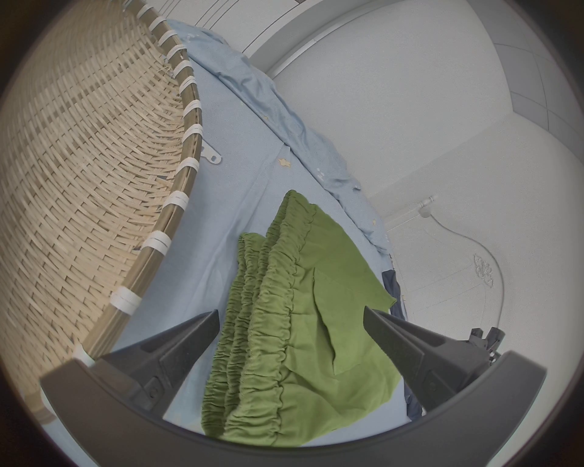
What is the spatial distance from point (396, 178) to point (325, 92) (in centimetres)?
112.9

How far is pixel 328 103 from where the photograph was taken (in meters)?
1.07

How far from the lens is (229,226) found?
5.73 inches

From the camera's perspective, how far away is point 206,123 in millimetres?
187

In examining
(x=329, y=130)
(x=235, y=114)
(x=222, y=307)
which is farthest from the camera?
(x=329, y=130)

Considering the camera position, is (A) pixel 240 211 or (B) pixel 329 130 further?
(B) pixel 329 130

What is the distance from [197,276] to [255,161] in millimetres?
202

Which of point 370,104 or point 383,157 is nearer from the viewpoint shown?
point 370,104

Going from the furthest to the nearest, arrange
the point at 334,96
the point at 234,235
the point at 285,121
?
the point at 334,96 > the point at 285,121 > the point at 234,235

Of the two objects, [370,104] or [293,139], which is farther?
[370,104]

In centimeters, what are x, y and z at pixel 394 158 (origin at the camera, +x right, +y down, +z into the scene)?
(103.3, -76.0, 133.3)

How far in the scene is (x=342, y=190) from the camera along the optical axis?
52.8 centimetres

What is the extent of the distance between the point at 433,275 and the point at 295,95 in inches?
66.07

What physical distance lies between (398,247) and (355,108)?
1199 mm

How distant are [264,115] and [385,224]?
1.28 m

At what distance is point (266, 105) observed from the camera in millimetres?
370

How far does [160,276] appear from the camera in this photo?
0.268ft

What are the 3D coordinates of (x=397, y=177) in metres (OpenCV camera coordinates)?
(1.147, -0.615, 1.466)

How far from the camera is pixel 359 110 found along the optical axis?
107.1 cm

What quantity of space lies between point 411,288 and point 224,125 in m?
1.21

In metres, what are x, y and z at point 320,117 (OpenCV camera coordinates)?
(0.243, -1.003, 1.163)

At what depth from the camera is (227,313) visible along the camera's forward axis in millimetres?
100

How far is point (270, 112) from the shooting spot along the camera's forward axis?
377 mm
